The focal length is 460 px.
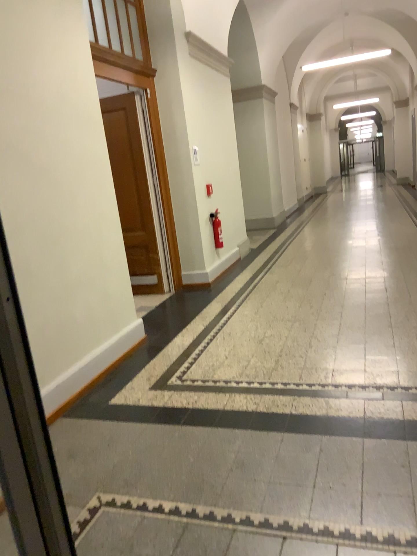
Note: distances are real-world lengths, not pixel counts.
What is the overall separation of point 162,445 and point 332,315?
2309 mm

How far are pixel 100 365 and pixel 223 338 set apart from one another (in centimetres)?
111

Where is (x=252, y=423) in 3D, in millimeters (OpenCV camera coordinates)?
(253, 865, 2639)

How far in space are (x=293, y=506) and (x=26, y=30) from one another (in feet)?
10.1

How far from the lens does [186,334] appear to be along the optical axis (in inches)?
168

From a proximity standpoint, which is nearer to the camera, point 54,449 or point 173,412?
point 54,449

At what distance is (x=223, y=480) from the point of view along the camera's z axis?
2168 mm

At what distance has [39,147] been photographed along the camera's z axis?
2961 mm

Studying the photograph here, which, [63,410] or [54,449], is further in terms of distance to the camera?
[63,410]

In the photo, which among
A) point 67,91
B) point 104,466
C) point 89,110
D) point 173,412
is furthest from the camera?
point 89,110

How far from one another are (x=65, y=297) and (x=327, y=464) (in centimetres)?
195

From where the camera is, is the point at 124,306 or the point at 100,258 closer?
the point at 100,258

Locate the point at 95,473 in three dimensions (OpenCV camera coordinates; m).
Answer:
(-0.56, 1.01, 2.33)

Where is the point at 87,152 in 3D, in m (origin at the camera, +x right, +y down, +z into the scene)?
(-0.91, -0.90, 3.49)

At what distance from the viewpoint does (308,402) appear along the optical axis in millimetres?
2779

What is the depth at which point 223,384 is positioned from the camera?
10.3ft

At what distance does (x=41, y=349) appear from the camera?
9.42 ft

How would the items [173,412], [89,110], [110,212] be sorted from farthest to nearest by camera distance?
[110,212], [89,110], [173,412]

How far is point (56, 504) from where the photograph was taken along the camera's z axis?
1.56 meters

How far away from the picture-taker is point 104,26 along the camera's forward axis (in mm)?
4469

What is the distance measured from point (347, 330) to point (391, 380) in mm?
971

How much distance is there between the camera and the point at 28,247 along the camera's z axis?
9.27ft

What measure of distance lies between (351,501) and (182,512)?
71 centimetres
